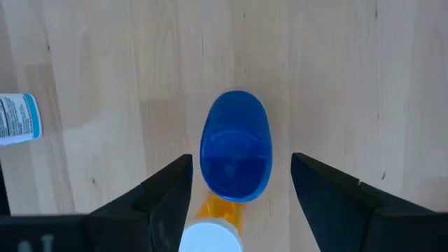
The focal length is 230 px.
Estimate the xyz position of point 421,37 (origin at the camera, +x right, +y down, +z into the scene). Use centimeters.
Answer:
(14.7, -6.4, 16.3)

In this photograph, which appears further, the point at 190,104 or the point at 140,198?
the point at 190,104

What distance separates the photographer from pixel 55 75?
0.211 metres

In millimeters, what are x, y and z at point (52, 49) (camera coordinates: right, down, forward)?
(-158, -71, 208)

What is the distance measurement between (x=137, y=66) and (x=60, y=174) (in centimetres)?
13.6

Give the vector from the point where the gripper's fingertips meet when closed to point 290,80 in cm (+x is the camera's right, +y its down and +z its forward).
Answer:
(4.5, -5.5, 7.3)

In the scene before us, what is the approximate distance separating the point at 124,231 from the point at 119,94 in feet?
0.605

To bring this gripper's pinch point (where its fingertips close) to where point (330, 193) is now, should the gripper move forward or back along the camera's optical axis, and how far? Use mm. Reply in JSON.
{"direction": "back", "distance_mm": 35}

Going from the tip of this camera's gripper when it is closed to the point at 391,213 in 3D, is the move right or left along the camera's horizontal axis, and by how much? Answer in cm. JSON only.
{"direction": "right", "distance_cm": 3.2}

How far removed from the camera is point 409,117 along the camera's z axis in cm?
17.0

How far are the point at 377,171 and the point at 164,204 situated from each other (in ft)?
0.599

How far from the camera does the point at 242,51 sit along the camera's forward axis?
18.6cm

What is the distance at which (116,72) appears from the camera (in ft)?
0.667

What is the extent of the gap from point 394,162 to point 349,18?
11.8cm

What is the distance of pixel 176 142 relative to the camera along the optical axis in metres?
0.204

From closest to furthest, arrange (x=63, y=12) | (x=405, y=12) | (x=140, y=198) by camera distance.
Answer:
(x=140, y=198) → (x=405, y=12) → (x=63, y=12)

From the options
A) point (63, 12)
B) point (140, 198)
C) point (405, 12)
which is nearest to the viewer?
point (140, 198)

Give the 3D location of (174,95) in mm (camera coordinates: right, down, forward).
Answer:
(-42, -26, 199)

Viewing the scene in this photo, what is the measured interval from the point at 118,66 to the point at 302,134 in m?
0.172

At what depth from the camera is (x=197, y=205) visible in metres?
0.210

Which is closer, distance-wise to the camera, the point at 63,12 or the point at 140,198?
the point at 140,198

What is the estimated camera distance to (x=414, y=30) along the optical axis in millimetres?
163

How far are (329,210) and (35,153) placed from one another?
0.269 metres

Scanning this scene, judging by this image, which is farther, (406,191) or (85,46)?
(85,46)

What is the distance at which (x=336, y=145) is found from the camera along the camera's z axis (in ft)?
0.598

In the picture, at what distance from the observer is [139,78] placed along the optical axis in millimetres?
201

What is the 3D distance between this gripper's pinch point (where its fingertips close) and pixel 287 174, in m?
0.097
